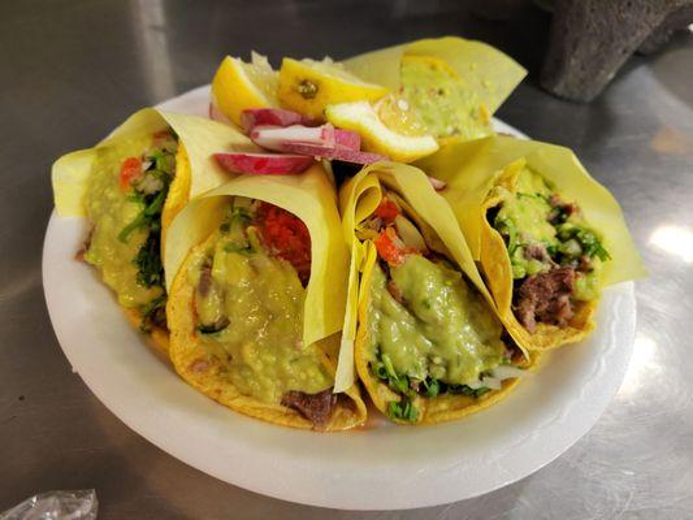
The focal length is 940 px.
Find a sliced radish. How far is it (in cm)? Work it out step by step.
Position in the image: (334, 154)
Edge pixels: (284, 147), (386, 159)
Size in the image = √((386 − 284)² + (159 − 147)²) = 103 px
Physical size ≈ 4.0 cm
Depth = focal length × physical size ÷ size in the image = 940 × 4.0 ÷ 103 = 36.5 cm
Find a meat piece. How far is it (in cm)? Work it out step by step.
Position in the image: (545, 298)
Edge pixels: (520, 321), (574, 273)
Size in the image = √((574 − 520)² + (321 − 273)²) = 72 px
Physical size ≈ 2.9 cm
Depth = focal length × physical size ÷ size in the image = 940 × 2.9 ÷ 72 = 37.9 cm
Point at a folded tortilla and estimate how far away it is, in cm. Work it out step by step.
Position in the image: (317, 290)
Edge pixels: (263, 176), (271, 420)
Size in the image = √((271 − 263)² + (420 − 176)²) = 244 px
Physical size ≈ 9.2 cm
Depth = focal length × physical size ÷ size in the image = 940 × 9.2 ÷ 244 = 35.4 cm
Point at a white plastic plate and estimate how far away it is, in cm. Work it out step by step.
Position in the image: (329, 456)
Edge pixels: (69, 358), (574, 441)
Size in the image = √((574 − 69)² + (441 − 358)²) = 512 px
Physical size ≈ 19.0 cm
Depth = focal length × physical size ÷ size in the image = 940 × 19.0 ÷ 512 = 34.9 cm
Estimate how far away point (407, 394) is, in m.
0.36
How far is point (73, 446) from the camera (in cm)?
37.9
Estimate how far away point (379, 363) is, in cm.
35.4
